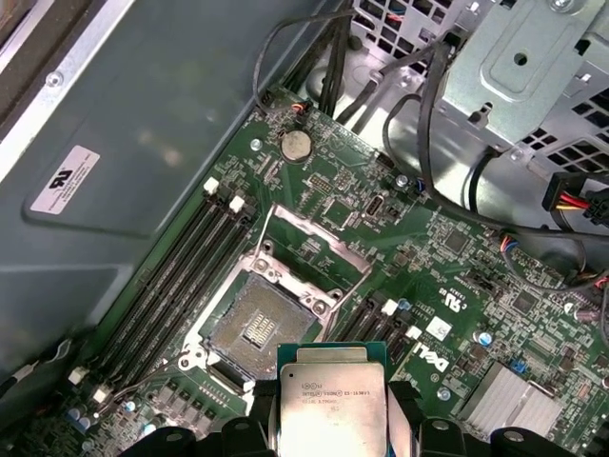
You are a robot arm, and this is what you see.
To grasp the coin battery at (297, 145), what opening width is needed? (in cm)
2.1 cm.
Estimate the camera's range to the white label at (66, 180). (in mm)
146 mm.
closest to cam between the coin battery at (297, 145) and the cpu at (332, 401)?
The cpu.
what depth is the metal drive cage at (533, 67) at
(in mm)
167 mm.
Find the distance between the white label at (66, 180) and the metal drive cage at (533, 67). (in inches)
8.0 in.
